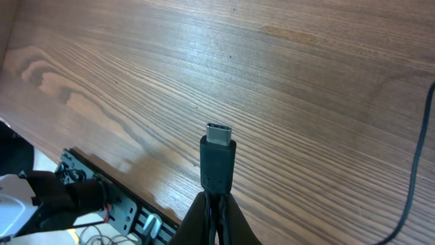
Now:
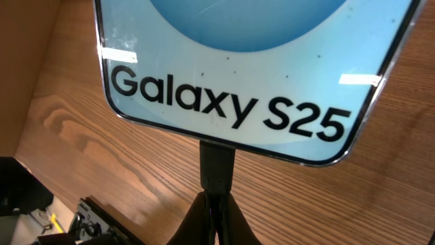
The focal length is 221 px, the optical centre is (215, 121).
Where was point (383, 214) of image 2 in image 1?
[348, 152]
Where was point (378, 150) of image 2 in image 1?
[349, 96]
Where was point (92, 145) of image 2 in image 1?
[76, 97]
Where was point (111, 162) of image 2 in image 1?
[96, 114]
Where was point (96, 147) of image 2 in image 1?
[79, 99]
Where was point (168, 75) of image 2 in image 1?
moved
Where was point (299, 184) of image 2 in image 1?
[277, 128]
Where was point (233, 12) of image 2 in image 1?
out of view
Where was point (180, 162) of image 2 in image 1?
[165, 112]
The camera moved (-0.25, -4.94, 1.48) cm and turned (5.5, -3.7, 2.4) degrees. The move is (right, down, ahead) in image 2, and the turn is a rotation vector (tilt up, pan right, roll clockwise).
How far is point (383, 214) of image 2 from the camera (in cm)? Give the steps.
Match in image 1: (348, 152)
Lens distortion: small
With the camera's turn undone = (348, 152) rotated by (-5.5, 3.7, -2.4) degrees = (373, 170)
Shift in y = 170 − 214 = -44 px
Pixels from centre = 170 − 121 = 49 px
Depth = (focal length × move down − pixels from centre × move ahead) / shift = (221 × (-4.94) − 49 × 1.48) / (-44) = (-1091.74 − 72.52) / (-44) = -1164.26 / (-44) = 26.5 cm
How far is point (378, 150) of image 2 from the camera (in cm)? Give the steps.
Match in image 1: (349, 96)
Lens distortion: small
With the camera's turn undone = (349, 96) rotated by (-5.5, 3.7, -2.4) degrees = (367, 111)
Shift in y = 111 − 150 = -39 px
Pixels from centre = 111 − 121 = -10 px
Depth = (focal length × move down − pixels from centre × move ahead) / shift = (221 × (-4.94) − (-10) × 1.48) / (-39) = (-1091.74 − (-14.8)) / (-39) = -1076.94 / (-39) = 27.6 cm
